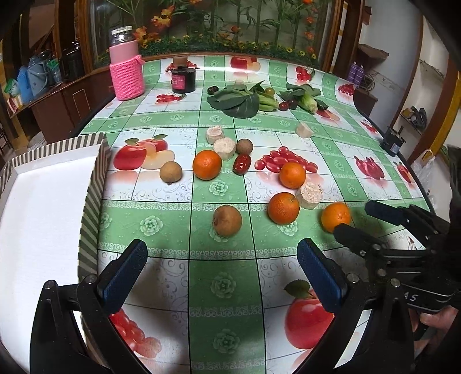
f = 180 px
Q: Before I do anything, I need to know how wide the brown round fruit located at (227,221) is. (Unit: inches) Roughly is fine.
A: About 1 in.
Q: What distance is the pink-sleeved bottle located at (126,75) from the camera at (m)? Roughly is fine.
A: About 0.29 m.
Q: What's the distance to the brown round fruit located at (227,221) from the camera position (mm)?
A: About 145 mm.
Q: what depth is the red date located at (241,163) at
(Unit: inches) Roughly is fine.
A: About 8 in.
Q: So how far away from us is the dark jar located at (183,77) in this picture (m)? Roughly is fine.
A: About 0.33 m.
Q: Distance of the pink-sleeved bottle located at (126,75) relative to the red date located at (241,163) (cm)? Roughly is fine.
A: About 34 cm.
